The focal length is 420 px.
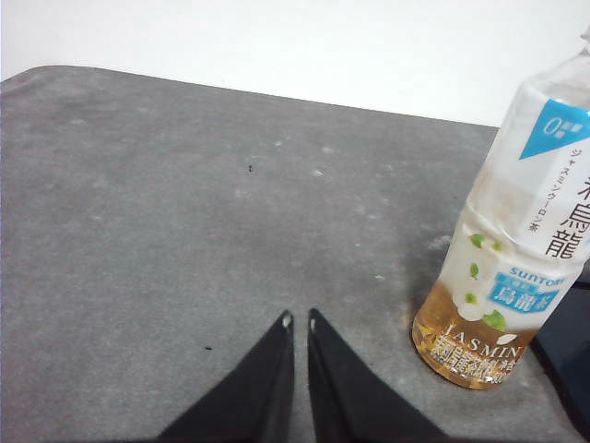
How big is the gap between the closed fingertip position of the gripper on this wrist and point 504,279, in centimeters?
13.7

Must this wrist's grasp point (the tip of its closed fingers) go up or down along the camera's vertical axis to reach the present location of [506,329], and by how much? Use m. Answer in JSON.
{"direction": "down", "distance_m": 0.028}

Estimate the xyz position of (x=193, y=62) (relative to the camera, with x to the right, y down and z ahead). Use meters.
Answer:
(-0.175, -0.257, 0.675)

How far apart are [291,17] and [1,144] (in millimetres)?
426

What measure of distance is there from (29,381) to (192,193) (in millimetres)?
217

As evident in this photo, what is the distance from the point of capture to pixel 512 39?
659 millimetres

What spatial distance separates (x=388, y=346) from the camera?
0.278 m

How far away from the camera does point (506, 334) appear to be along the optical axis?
0.228 meters

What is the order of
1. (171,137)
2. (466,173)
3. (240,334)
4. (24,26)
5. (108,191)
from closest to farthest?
(240,334) → (108,191) → (171,137) → (466,173) → (24,26)

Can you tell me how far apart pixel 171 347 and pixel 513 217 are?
0.202 m

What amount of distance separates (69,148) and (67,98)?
0.158 metres

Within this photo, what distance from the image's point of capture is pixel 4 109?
0.502 m

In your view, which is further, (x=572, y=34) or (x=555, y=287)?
(x=572, y=34)

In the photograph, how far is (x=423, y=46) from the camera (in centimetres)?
66.5

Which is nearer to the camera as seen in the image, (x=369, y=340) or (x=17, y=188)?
(x=369, y=340)

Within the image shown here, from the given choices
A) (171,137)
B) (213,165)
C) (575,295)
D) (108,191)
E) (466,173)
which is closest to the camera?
(575,295)

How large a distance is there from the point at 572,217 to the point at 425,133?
491mm

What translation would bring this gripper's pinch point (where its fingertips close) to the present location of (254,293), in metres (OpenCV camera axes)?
(-0.035, 0.022, 0.179)

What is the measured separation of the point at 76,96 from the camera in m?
0.570

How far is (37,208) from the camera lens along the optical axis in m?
0.349

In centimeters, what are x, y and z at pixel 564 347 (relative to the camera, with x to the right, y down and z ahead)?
(18.5, 8.8, 29.6)

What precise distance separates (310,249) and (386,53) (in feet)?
1.465

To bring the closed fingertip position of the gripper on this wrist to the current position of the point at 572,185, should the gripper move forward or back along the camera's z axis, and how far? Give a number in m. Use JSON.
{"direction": "forward", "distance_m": 0.058}

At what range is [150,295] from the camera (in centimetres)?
28.5

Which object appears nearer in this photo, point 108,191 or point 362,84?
point 108,191

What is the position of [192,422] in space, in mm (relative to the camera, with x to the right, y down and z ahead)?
(-18, 34, 71)

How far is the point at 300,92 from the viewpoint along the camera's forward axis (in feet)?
2.310
